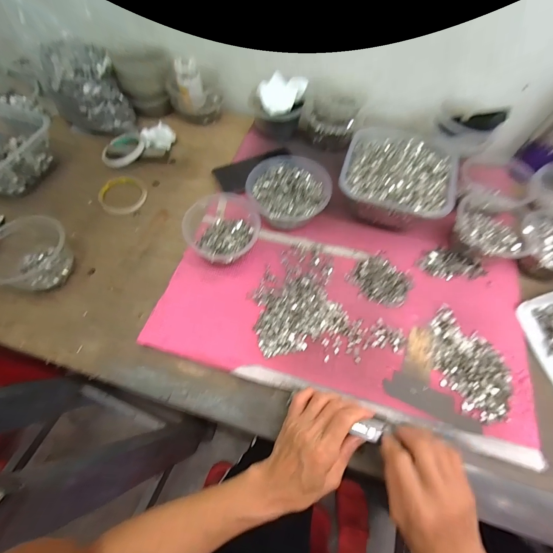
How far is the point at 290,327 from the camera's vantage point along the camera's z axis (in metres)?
0.405

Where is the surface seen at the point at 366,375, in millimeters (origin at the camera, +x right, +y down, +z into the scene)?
(121, 132, 382)

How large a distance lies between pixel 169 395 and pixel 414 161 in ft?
1.715

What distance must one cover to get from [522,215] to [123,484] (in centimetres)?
91.4

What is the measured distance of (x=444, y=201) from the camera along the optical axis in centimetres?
43.8

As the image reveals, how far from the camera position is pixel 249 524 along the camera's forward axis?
0.301 metres

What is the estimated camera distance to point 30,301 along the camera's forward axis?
427 mm

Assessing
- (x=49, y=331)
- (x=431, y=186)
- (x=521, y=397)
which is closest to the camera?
(x=521, y=397)

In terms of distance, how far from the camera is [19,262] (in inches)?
17.05

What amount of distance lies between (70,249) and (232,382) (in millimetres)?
341

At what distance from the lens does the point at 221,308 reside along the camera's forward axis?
0.423m

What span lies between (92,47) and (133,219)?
0.356 meters

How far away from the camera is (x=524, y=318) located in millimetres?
421

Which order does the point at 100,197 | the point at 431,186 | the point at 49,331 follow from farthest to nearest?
the point at 100,197 > the point at 431,186 > the point at 49,331

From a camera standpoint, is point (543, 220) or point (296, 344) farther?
point (543, 220)

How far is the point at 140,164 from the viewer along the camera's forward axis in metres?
0.571

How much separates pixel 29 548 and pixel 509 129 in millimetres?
876

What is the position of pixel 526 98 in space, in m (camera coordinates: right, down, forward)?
(0.438, -0.312, 0.505)

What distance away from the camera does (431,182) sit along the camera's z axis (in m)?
0.460

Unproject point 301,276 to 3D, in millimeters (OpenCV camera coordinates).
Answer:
(38, 0, 446)

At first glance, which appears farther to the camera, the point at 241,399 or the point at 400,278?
the point at 400,278

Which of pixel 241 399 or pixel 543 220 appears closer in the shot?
pixel 241 399

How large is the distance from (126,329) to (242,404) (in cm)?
19.8
